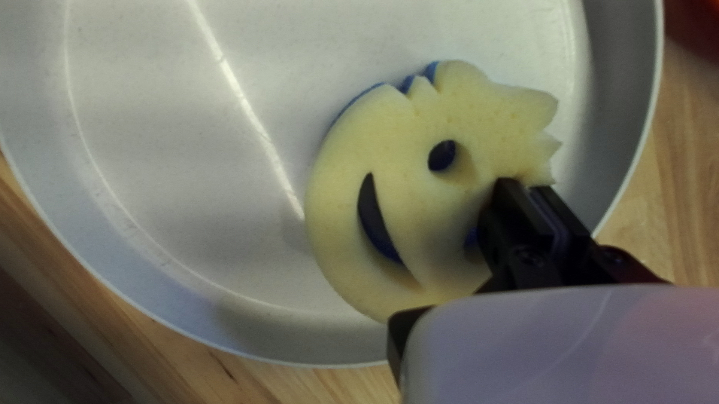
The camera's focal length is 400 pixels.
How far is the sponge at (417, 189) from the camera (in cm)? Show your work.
True size ~ 10.2 cm
Opposite edges: (344, 299), (491, 81)
Size in pixels = sqrt((491 - 344)**2 + (299 - 81)**2) = 263 px
Depth = focal length * true size / size in pixels = 400 * 10.2 / 263 = 15.5 cm
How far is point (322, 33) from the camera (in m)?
0.161
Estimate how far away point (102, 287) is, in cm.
20.8
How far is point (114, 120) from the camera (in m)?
0.169
